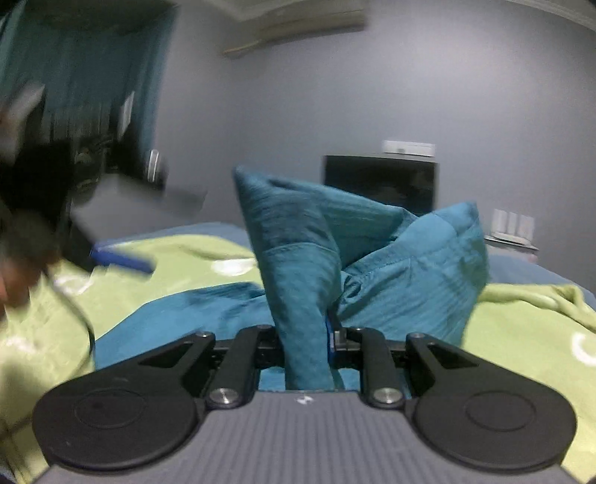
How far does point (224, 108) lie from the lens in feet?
7.731

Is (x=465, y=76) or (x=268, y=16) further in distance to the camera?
(x=268, y=16)

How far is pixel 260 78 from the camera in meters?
2.262

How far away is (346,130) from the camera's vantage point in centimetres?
193.0

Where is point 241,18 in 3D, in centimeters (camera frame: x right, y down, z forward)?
(-67.2, -247.3, 212.3)

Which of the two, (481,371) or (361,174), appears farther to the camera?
(361,174)

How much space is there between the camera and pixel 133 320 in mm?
378

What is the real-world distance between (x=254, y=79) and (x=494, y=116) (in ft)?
7.023

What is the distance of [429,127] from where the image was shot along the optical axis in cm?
163.7

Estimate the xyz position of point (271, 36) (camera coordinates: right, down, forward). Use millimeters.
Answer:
(-325, -2071, 2078)

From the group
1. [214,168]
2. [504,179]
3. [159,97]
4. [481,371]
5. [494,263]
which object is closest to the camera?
[481,371]

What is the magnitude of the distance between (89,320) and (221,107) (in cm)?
252.0

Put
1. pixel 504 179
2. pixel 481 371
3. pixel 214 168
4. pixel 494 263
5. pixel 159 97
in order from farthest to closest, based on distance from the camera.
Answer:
pixel 214 168 → pixel 159 97 → pixel 504 179 → pixel 494 263 → pixel 481 371

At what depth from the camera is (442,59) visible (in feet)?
4.898

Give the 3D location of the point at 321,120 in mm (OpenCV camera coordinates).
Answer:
(128, -1025, 2010)

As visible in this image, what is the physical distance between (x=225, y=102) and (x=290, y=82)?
0.700m

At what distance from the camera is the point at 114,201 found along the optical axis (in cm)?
162.0

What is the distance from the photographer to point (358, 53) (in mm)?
1785

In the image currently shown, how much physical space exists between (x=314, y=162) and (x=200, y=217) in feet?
3.564

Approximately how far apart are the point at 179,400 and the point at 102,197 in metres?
2.070

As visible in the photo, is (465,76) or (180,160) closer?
(465,76)

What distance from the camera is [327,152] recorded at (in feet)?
6.608

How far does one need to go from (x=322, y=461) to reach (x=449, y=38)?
2415mm
